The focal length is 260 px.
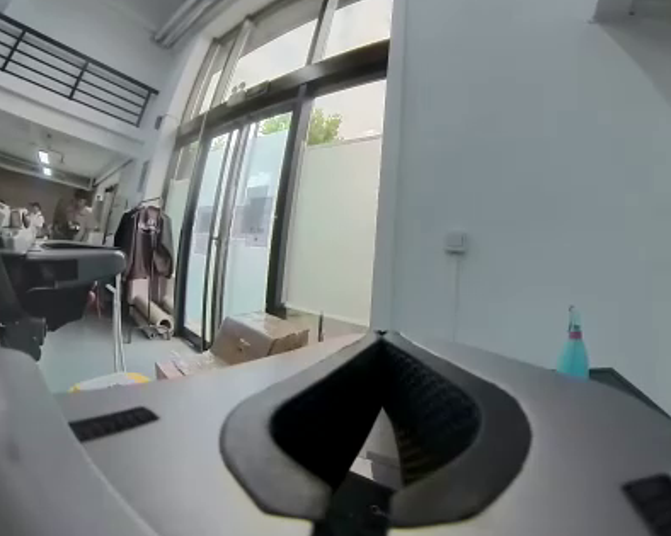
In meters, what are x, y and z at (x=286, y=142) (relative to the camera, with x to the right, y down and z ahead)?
(-0.448, -1.055, 2.051)

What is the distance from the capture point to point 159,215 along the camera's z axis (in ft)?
9.020

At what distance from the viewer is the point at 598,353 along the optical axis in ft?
2.281

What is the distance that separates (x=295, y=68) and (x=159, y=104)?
3.092m

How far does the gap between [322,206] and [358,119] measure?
2.342 feet

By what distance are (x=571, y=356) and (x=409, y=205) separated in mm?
882

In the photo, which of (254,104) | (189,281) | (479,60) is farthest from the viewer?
(189,281)

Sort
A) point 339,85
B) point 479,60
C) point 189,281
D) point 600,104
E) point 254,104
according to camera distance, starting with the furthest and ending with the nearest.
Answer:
point 189,281 > point 254,104 > point 339,85 > point 479,60 > point 600,104

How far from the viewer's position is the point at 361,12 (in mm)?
1773

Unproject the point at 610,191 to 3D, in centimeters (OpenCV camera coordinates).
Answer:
(106.9, -24.5, 63.3)

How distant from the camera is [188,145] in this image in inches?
130.15

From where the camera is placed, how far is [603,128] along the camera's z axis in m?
0.607

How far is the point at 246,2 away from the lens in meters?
2.666

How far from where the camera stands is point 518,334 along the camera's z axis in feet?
2.893

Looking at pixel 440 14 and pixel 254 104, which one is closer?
pixel 440 14

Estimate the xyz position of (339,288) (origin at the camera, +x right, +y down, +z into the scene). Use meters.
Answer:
(0.026, 0.136, 1.737)

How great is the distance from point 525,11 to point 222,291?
3.241m

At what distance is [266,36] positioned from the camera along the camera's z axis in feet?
8.562

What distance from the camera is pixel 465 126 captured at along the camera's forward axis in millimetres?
963

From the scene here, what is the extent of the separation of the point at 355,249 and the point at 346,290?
0.892 feet

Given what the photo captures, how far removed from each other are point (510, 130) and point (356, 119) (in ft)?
3.902

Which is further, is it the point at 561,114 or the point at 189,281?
the point at 189,281

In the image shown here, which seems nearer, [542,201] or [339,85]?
[542,201]
